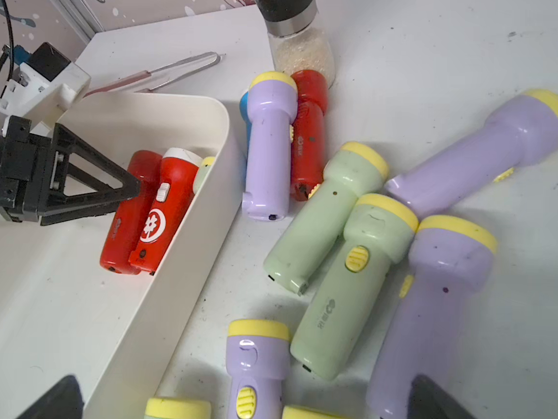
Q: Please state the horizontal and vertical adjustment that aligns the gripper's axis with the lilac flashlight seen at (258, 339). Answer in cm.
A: Right: 0.8 cm / down: 8.1 cm.
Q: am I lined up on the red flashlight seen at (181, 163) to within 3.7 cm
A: Nope.
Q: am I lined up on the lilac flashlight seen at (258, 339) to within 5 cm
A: Nope.
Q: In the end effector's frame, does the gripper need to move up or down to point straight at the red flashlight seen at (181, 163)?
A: Down.
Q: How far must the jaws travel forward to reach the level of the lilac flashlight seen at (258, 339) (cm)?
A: 9.3 cm.
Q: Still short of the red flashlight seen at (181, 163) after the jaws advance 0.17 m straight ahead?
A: Yep.
